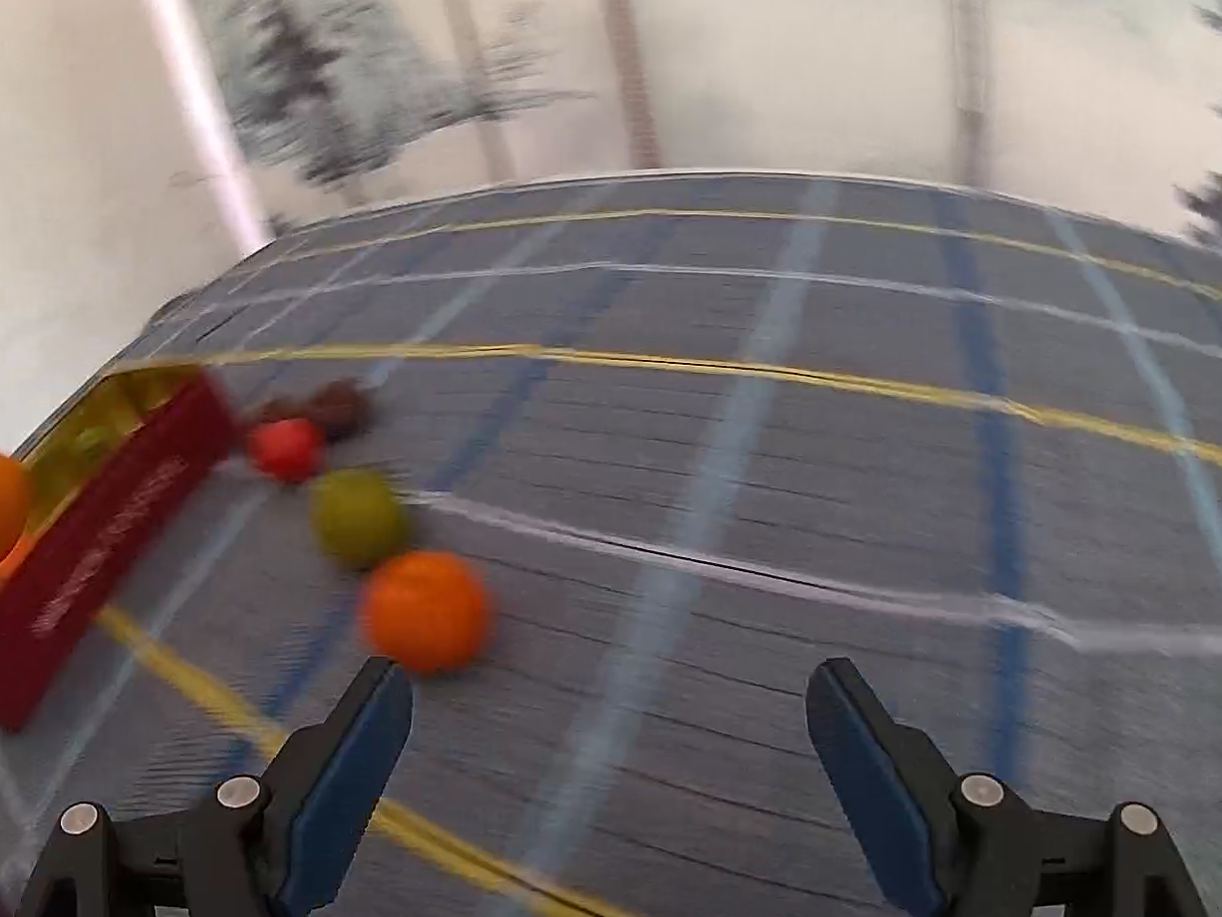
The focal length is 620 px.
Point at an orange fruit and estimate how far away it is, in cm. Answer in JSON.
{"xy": [425, 605], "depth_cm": 16.3}
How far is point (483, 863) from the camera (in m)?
0.131
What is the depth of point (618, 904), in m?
0.119
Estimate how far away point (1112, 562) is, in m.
0.151
